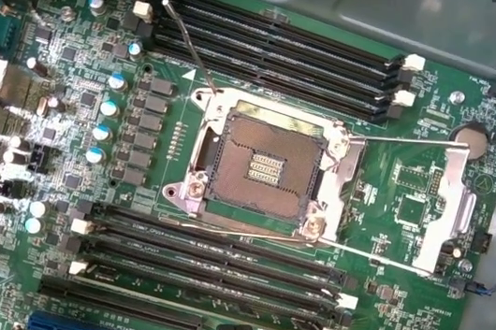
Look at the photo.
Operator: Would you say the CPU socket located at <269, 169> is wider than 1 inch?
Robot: yes
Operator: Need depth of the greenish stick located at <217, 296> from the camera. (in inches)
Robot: about 8.1 inches
